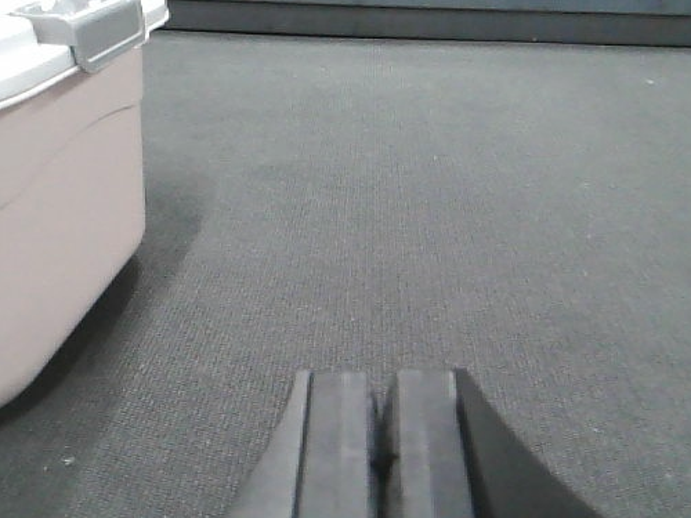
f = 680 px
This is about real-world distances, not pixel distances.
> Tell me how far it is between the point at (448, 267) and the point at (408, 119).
27.1 cm
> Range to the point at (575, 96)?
71.8 cm
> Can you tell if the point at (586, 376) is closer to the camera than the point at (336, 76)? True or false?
true
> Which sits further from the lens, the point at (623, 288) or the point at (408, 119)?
the point at (408, 119)
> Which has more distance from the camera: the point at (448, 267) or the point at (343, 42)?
the point at (343, 42)
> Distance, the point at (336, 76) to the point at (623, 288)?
46.6 cm
